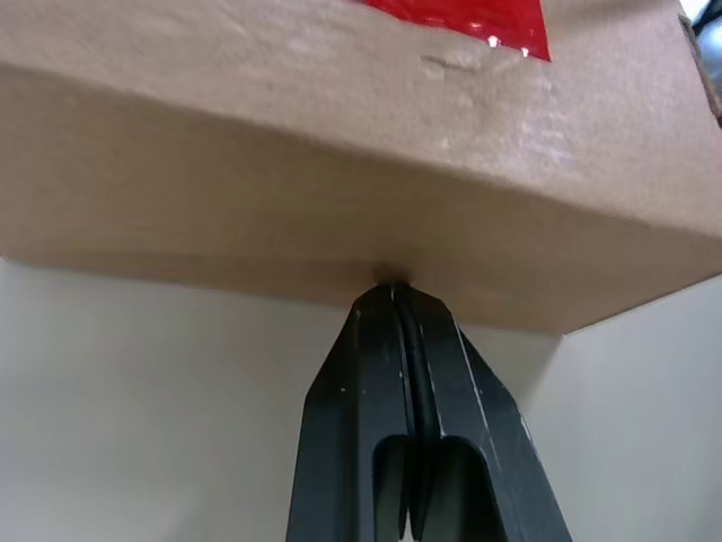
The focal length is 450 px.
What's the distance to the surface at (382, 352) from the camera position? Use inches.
2.6 inches
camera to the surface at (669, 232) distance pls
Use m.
0.072 meters
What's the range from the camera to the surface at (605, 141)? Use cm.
7.2 centimeters
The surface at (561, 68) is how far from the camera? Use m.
0.075 meters
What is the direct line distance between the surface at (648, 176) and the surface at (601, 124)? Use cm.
1.2 centimeters
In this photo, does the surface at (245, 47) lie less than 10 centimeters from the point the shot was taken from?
Yes
